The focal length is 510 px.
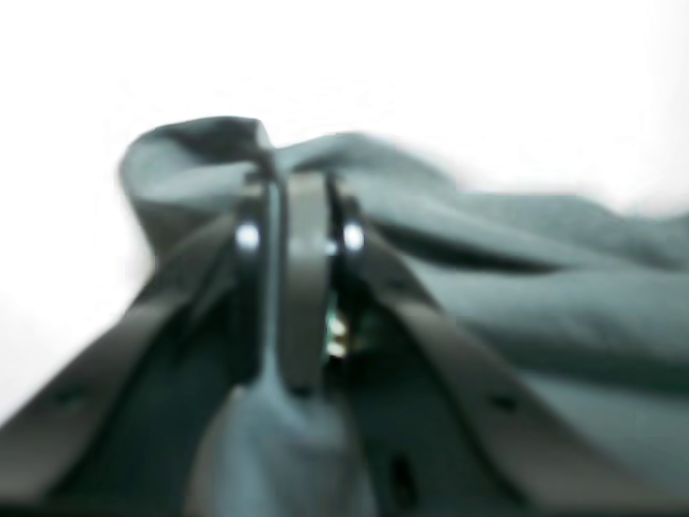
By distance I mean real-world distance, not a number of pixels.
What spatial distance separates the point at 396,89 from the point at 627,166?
0.331 ft

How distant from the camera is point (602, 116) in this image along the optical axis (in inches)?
8.78

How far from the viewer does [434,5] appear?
0.214 metres

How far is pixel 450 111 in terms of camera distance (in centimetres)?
21.3

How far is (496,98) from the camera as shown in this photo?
0.216 m

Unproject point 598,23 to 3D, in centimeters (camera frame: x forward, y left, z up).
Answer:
(22.4, -10.6, 9.9)

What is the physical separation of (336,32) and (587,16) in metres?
0.107

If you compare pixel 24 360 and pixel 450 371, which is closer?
pixel 450 371

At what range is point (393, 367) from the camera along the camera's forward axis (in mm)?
83

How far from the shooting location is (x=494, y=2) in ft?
0.714

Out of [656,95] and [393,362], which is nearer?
[393,362]

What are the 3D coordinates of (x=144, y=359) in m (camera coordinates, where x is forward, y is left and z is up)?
(0.068, 0.028, -0.014)

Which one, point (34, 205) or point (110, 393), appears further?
point (34, 205)

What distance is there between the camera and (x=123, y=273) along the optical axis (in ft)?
0.625

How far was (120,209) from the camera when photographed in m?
0.191

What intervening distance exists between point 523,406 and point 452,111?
0.550ft

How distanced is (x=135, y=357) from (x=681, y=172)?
0.773 ft

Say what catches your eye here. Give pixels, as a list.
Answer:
- t-shirt [661,319]
